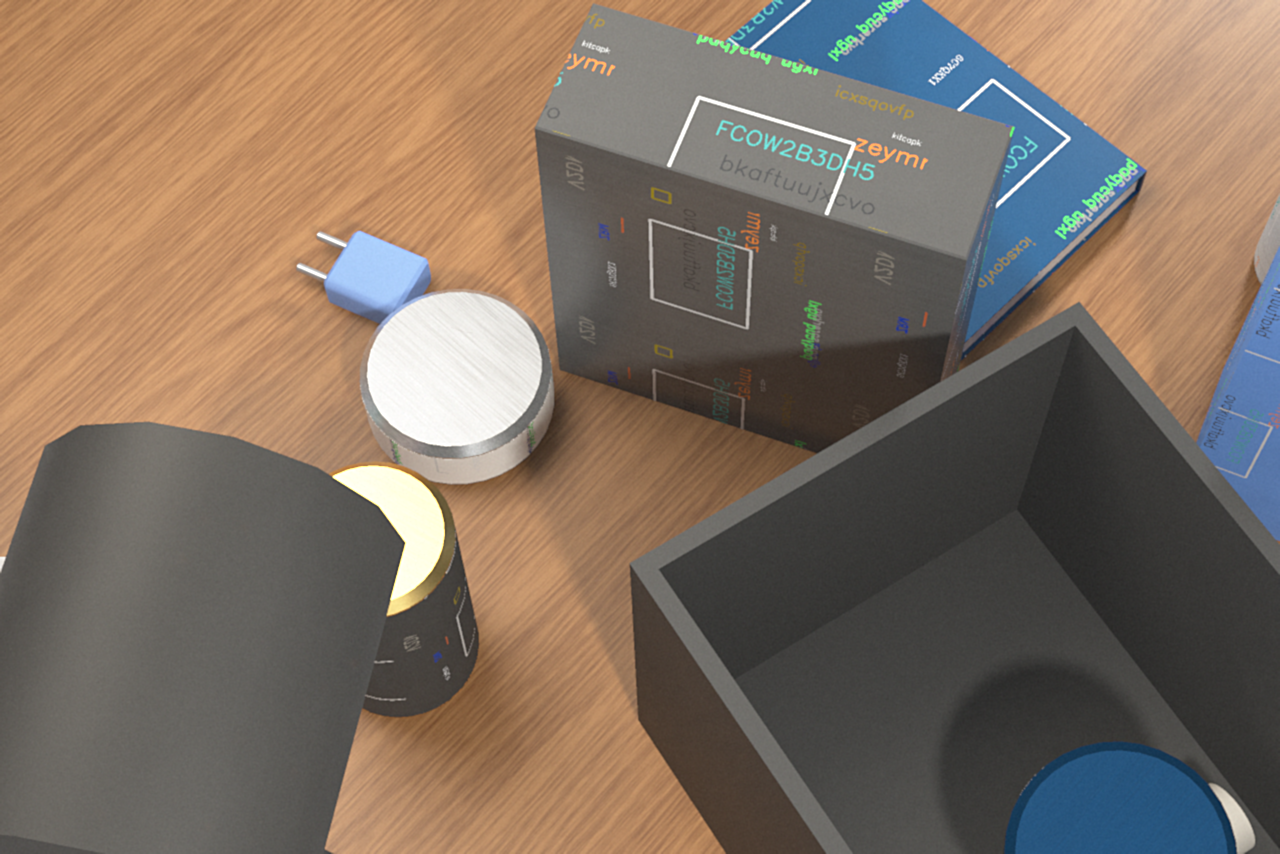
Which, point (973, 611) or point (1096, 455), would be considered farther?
point (973, 611)

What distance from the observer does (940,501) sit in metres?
0.93

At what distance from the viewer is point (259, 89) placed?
110.9 cm

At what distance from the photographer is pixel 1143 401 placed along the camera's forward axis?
0.83 m

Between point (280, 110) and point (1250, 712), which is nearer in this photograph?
point (1250, 712)

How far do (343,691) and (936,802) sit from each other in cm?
50.6

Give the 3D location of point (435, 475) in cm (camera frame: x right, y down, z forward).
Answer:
(-9.1, 2.1, 100.0)

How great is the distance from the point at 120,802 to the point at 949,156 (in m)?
0.50

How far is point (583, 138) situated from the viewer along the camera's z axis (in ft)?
2.81

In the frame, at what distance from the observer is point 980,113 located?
1073mm

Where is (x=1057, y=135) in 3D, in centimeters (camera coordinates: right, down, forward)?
(19.7, -13.8, 106.7)

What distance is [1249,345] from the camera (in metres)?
0.87

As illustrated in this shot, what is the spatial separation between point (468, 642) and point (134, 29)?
38.7cm

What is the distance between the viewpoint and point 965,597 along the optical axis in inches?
38.57

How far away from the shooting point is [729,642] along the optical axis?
0.92 meters

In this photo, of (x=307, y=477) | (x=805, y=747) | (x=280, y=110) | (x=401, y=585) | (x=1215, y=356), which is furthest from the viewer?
(x=280, y=110)

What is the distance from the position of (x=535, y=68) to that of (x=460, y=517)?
0.799 ft
